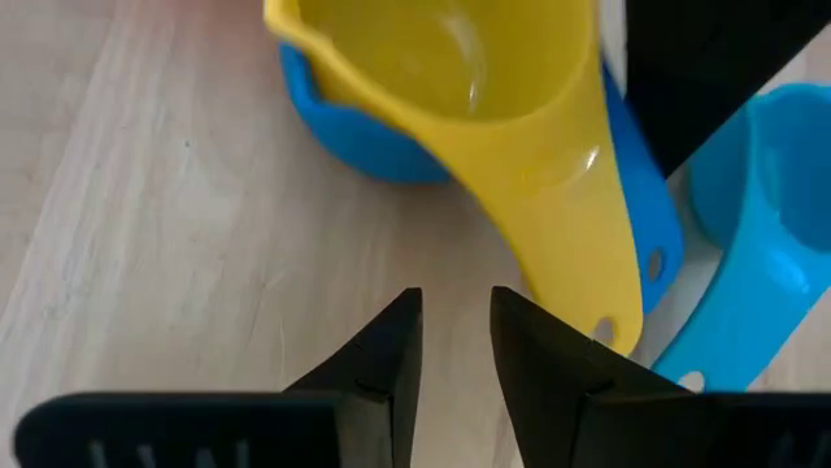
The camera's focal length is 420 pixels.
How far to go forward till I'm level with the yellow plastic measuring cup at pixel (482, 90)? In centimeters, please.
3.0
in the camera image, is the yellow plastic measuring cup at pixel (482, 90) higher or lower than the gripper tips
higher
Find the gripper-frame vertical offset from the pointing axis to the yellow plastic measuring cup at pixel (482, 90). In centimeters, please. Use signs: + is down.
-5.4
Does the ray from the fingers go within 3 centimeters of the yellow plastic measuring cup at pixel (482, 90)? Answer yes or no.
no
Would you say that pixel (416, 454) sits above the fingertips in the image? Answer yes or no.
no
